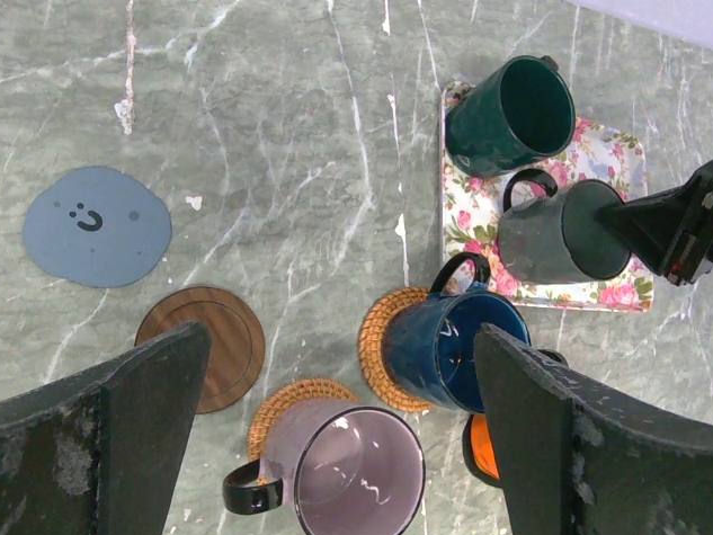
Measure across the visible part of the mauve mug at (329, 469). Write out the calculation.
True size ≈ 10.9 cm
Endpoints: (263, 454), (423, 491)
Apparent size = √((423 - 263)² + (491 - 454)²) = 164 px
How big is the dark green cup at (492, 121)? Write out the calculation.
True size ≈ 11.4 cm
Endpoints: (444, 139), (569, 93)
Apparent size = √((569 - 444)² + (139 - 93)²) = 133 px
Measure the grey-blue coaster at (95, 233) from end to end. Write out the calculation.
True size ≈ 8.1 cm
Endpoints: (74, 280), (122, 173)
Apparent size = √((122 - 74)² + (280 - 173)²) = 117 px
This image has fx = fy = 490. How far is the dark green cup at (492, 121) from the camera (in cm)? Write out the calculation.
Distance from the camera = focal length × true size / apparent size = 490 × 11.4 / 133 = 42.0 cm
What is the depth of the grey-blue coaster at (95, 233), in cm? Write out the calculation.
Distance from the camera = focal length × true size / apparent size = 490 × 8.1 / 117 = 33.9 cm
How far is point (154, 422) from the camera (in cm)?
11.1
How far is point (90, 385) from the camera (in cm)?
9.2
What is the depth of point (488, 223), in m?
0.48
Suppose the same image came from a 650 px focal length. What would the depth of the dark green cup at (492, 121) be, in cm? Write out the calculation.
Distance from the camera = focal length × true size / apparent size = 650 × 11.4 / 133 = 55.7 cm
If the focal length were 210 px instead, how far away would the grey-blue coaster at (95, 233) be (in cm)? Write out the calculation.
Distance from the camera = focal length × true size / apparent size = 210 × 8.1 / 117 = 14.5 cm
